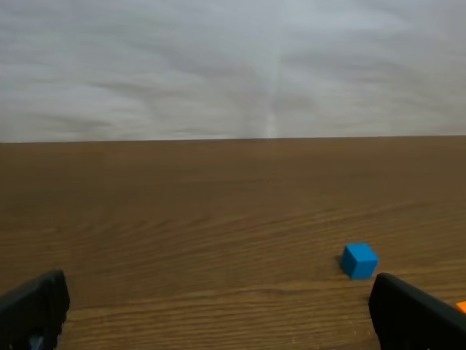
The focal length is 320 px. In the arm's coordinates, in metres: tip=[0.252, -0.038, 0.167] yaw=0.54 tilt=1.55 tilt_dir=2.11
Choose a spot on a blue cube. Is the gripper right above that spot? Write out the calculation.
Blue cube: at (358, 262)
Going straight down, the gripper lands: below the image
Offset right in the image ~ 0.150 m
Offset up in the image ~ 0.191 m
Image right, in the arm's axes = (cos(yaw), sin(yaw)) = (cos(0.54), sin(0.54)) = (0.858, 0.514)
Image up, in the arm's axes = (-sin(yaw), cos(yaw)) = (-0.514, 0.858)
Move = offset right * image right + offset up * image up = 0.150 * (0.858, 0.514) + 0.191 * (-0.514, 0.858) = (0.031, 0.241) m
Target = tip + move = (0.252, -0.038) + (0.031, 0.241) = (0.283, 0.203) m
Distance to move = sqrt(0.031**2 + 0.241**2) = 0.243 m
Lined up (within 0.02 m)? 0.243 >= 0.02, so no
